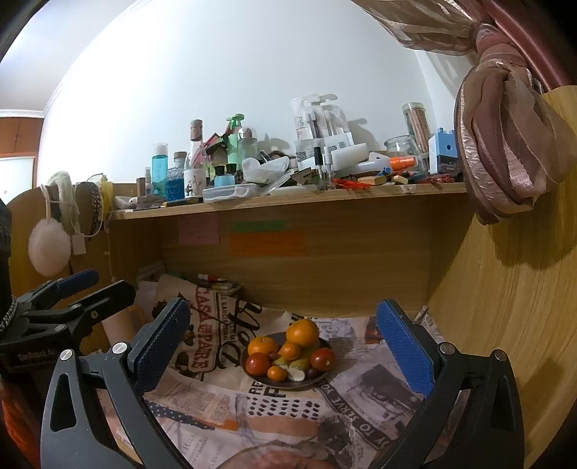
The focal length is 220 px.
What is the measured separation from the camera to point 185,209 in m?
0.357

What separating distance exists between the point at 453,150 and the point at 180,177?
510mm

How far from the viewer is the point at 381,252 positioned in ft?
1.613

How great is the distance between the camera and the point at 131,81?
607 mm

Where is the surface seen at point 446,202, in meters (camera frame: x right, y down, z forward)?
(0.334, -0.073, 0.359)

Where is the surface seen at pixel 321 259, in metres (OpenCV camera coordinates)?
(0.094, 0.049, 0.533)

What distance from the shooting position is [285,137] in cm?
51.8

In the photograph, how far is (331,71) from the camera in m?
0.453

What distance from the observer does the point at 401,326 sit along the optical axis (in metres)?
0.081

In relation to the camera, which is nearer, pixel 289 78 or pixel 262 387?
pixel 262 387

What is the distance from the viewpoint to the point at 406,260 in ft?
1.565

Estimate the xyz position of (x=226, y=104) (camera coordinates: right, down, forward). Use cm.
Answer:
(-15.8, -38.3, 53.7)

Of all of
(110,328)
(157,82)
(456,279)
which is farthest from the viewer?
(157,82)

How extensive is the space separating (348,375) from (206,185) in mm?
455

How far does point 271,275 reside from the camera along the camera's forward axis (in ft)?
1.884

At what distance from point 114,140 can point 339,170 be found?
92.1 centimetres

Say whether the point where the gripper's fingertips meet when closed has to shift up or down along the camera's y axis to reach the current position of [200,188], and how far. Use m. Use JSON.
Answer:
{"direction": "up", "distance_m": 0.130}

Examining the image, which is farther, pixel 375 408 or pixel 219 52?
pixel 219 52

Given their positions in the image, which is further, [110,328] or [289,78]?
[289,78]

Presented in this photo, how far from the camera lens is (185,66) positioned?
542mm

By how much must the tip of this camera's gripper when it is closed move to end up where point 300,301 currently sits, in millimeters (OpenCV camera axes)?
(45, 126, 436)

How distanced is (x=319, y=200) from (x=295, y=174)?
0.158 feet

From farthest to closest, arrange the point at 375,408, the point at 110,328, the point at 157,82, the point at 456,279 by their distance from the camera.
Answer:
the point at 157,82
the point at 110,328
the point at 456,279
the point at 375,408

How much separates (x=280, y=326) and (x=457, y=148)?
1.707 ft

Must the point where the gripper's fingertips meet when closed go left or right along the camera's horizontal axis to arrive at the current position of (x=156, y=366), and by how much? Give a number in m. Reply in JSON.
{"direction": "left", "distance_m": 0.053}

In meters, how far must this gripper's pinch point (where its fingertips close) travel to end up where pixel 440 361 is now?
0.092
